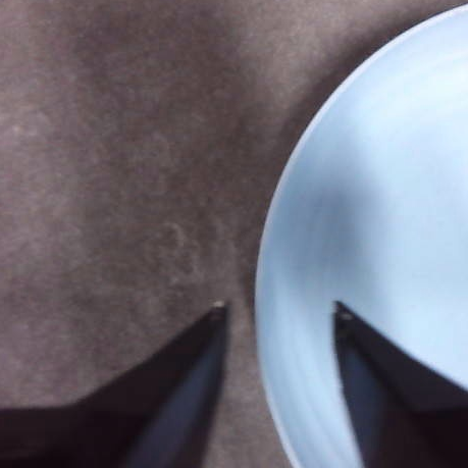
In the end effector frame, the vertical misalignment between the approach axis and the plate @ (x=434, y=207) is 1.7 cm up.
